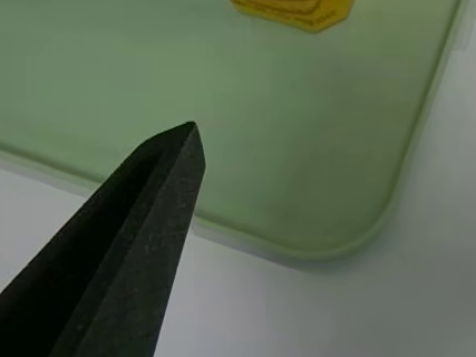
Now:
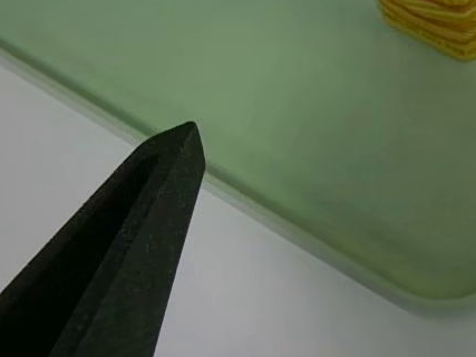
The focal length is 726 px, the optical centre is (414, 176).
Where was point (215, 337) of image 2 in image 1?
hidden
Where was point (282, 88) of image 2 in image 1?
[148, 89]
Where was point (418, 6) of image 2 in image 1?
out of view
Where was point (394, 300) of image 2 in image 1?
[287, 263]
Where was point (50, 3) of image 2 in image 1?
out of view
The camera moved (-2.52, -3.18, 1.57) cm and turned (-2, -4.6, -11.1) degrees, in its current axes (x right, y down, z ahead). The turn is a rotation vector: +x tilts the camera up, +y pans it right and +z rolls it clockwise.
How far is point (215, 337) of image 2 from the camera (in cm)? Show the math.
Match in image 1: hidden, so can't triangulate
Depth by eye ≈ 28.7 cm
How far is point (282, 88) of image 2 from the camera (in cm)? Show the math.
Match in image 1: (148, 89)
Lens distortion: small
Without the rotation = (148, 89) rotated by (2, 4.6, 11.1) degrees = (234, 23)
Disparity in y = 23 − 88 = -65 px
Pixels from centre = 23 − 176 = -153 px
Depth = (focal length × move down − pixels from centre × move ahead) ÷ disparity = (726 × (-3.18) − (-153) × 1.57) ÷ (-65) = (-2308.68 − (-240.21)) ÷ (-65) = -2068.47 ÷ (-65) = 31.8 cm
